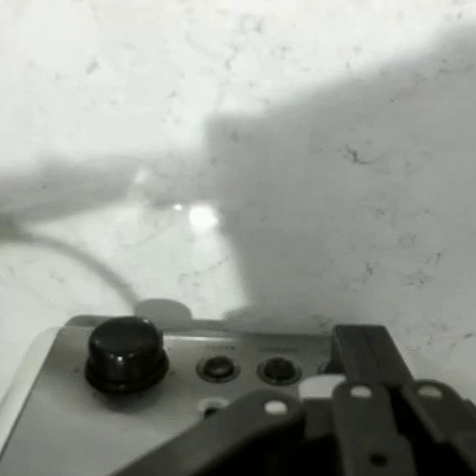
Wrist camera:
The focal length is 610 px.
The true width of the knob is three centimetres.
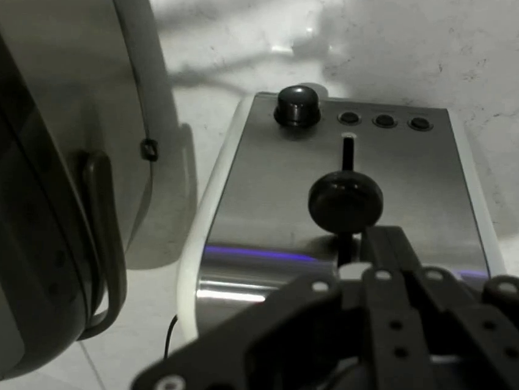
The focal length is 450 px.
The true width of the dial is three centimetres.
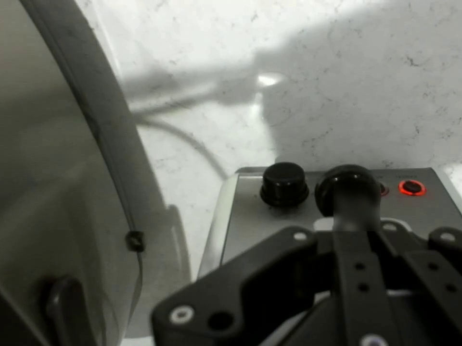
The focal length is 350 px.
The true width of the black dial is three centimetres.
